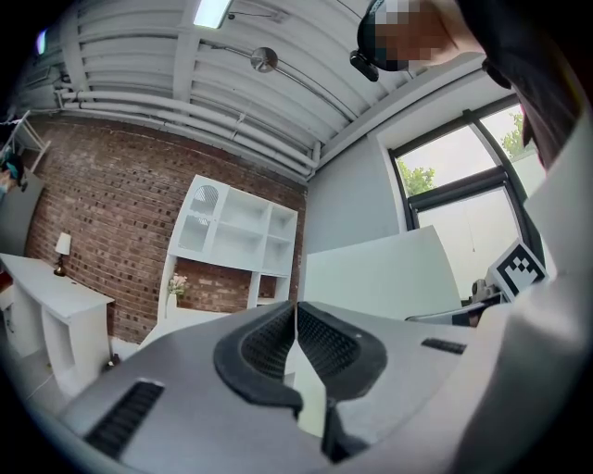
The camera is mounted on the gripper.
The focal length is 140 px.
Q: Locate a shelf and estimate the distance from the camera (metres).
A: (235,231), 1.20 m
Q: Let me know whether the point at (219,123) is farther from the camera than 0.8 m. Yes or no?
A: Yes.
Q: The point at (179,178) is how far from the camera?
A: Approx. 1.12 m.
